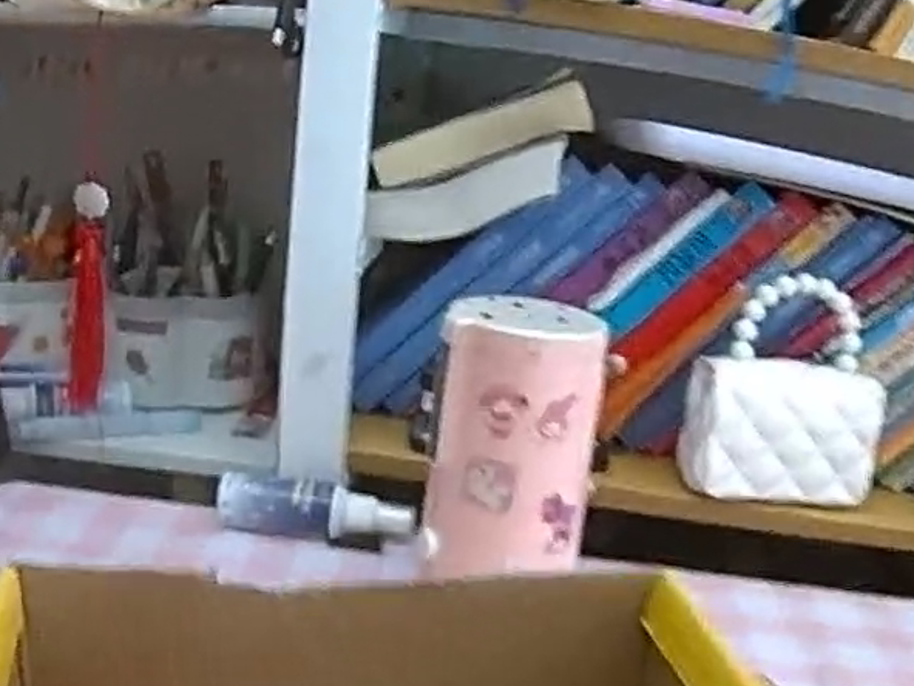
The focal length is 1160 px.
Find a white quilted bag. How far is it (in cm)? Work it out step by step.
Position in the image: (780, 425)
Edges: (771, 502), (804, 271)
Apparent span = √((804 − 771)² + (502 − 271)²) = 233 px
Real span ≈ 14.8 cm
Distance from the camera = focal length × real span / apparent span = 1160 × 14.8 / 233 = 73.7 cm
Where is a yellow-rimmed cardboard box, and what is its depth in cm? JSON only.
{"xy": [301, 665], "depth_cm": 40.2}
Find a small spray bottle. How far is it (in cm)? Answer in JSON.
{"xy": [301, 506], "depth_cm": 67.7}
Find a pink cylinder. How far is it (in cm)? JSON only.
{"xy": [517, 441], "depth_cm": 57.0}
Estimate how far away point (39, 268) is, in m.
0.851
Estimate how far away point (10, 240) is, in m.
0.827
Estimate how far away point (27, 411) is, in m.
0.782
